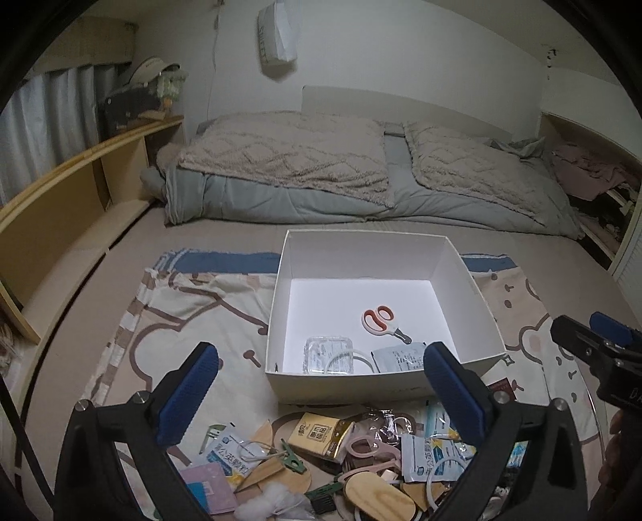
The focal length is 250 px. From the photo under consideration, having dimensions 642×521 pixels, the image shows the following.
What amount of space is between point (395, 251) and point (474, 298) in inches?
6.97

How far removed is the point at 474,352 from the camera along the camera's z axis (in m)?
0.319

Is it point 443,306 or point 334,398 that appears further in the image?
point 443,306

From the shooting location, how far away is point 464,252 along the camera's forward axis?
63.8 cm

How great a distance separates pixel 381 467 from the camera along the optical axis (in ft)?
0.719

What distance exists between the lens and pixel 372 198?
0.721 m

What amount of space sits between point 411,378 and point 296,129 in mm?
847

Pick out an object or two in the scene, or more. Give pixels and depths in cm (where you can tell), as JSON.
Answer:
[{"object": "white-blue sachet", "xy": [397, 358], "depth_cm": 35.3}, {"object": "yellow box", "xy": [316, 435], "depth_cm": 24.7}, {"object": "clear plastic case", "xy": [328, 354]}, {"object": "white open box", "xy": [281, 385], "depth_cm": 25.9}, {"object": "wooden shelf", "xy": [72, 192]}]

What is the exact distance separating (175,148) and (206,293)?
62.8cm

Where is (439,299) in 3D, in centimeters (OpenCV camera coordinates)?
(24.6, 5.0, 45.9)

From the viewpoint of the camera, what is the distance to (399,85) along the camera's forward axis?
0.814 meters

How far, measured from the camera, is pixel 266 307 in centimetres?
44.7

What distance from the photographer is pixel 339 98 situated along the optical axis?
0.859 m

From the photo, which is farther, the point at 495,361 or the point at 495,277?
the point at 495,277

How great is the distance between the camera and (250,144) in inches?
26.43

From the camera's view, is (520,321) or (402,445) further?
(520,321)

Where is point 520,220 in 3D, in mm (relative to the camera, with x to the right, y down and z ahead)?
(812, -220, 730)

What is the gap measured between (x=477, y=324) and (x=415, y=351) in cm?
11.0
